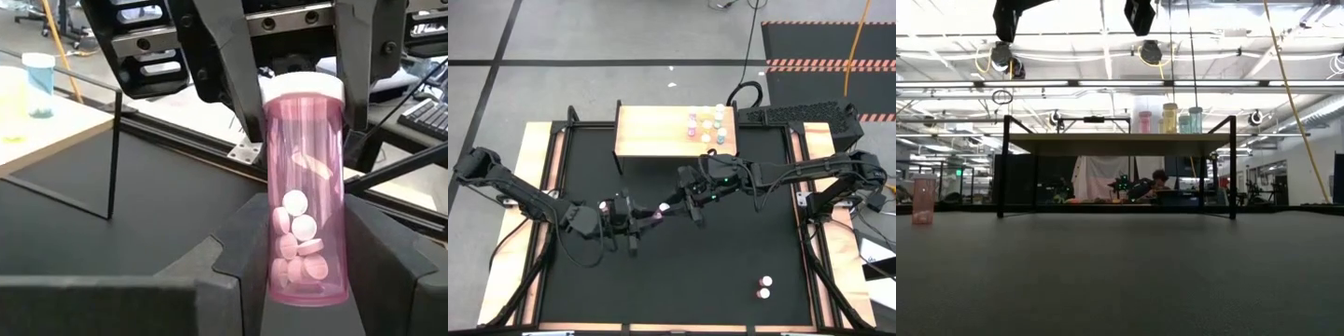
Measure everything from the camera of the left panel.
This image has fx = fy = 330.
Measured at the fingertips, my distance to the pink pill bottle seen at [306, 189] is 1.8 cm.
